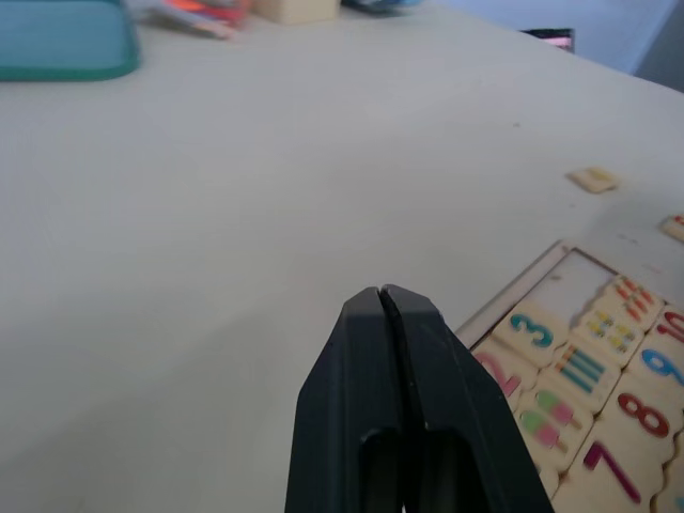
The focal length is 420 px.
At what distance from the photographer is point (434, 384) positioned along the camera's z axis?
65mm

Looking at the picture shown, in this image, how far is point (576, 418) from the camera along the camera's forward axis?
0.174 metres

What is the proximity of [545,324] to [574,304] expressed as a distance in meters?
0.031

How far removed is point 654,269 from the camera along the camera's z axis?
0.266 meters

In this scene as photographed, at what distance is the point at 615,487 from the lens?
0.155 metres

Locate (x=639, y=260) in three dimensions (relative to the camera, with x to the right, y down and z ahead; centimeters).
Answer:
(19.3, 0.3, 27.1)

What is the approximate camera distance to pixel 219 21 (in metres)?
0.462

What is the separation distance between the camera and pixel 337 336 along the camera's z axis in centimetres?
7.5

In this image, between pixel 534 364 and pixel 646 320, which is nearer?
pixel 534 364

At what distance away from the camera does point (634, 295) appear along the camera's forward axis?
0.238m

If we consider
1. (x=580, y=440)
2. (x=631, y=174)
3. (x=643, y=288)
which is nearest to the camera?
(x=580, y=440)

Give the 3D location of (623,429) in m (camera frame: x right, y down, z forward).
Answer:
(0.118, 0.072, 0.174)

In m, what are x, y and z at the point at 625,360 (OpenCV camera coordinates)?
(0.137, 0.051, 0.201)

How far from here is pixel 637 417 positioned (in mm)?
178

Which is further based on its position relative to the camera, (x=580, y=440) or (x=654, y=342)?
(x=654, y=342)

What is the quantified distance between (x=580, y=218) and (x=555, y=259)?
6.4cm

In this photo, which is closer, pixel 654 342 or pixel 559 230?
pixel 654 342

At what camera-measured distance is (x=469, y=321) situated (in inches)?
8.14

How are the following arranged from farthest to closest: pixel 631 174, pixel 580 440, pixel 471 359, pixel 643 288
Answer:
pixel 631 174, pixel 643 288, pixel 580 440, pixel 471 359

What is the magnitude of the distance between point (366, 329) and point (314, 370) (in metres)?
0.012

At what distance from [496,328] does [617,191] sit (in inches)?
8.45

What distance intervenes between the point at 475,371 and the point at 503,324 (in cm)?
15.0

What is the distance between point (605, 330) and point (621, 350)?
0.039ft
